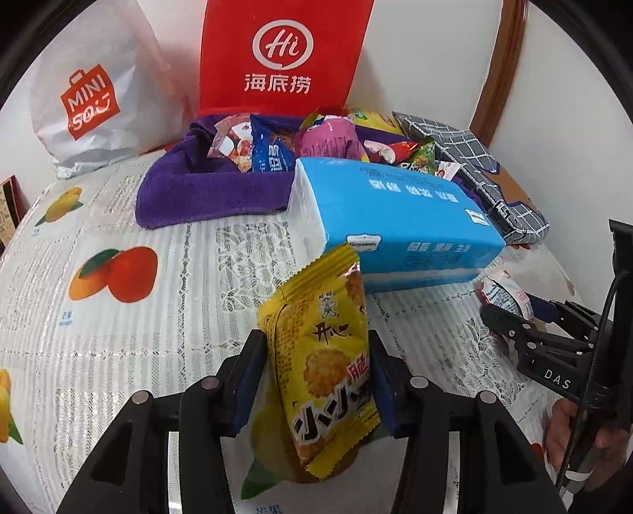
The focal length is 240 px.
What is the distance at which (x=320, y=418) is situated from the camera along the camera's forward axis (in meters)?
0.077

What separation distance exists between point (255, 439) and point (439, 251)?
0.474 ft

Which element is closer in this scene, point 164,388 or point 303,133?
point 164,388

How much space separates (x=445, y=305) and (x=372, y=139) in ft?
0.992

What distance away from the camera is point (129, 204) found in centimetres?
18.1

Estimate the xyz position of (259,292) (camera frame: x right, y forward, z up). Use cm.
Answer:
(-3.3, 14.8, -1.1)

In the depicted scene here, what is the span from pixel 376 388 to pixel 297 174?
0.140 metres

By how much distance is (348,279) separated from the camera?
86 mm

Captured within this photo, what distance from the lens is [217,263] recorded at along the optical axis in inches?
6.13

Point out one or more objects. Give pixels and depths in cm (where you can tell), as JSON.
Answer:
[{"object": "purple cloth", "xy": [206, 194], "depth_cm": 16.5}, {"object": "yellow snack packet", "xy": [317, 301], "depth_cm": 9.1}, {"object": "fruit-print tablecloth", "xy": [119, 336], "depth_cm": 10.7}, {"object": "red bag", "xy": [285, 55]}, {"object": "white Miniso bag", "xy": [91, 91]}]

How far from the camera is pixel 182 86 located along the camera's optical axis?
0.246 metres

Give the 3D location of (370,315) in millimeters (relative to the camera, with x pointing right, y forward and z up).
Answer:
(37, 151, -26)

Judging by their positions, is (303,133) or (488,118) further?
(488,118)

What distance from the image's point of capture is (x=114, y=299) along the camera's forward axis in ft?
0.394

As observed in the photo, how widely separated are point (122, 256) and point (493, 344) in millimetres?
296

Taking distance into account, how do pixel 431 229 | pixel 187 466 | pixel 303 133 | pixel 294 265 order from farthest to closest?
pixel 303 133
pixel 294 265
pixel 431 229
pixel 187 466

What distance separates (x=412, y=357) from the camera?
0.442 feet

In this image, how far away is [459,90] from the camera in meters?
0.411
